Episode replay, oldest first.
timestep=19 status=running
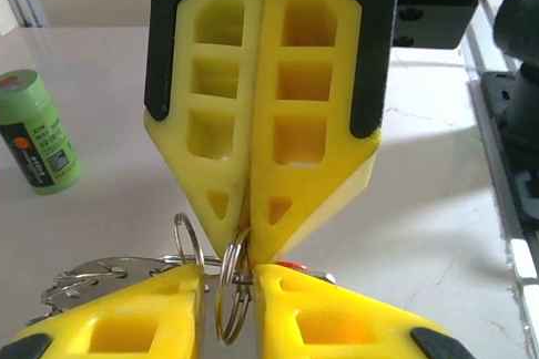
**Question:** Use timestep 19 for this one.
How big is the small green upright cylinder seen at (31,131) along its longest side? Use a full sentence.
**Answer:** Lengthwise, the small green upright cylinder seen at (31,131) comes in at around 0.114 m.

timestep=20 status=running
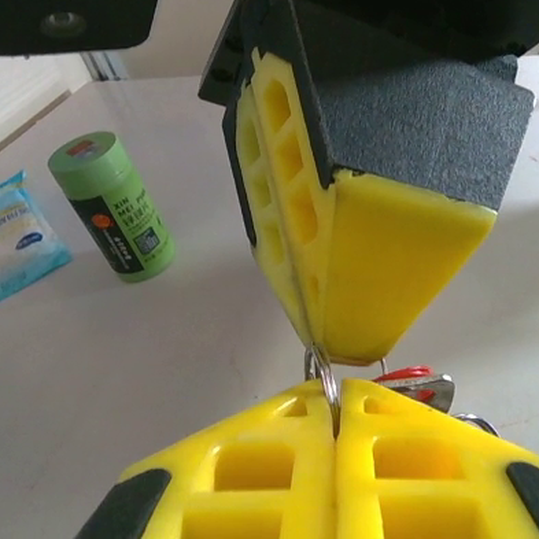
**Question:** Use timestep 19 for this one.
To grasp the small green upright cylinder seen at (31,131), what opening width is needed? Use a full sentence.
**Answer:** In reality, the small green upright cylinder seen at (31,131) is 0.049 m wide.

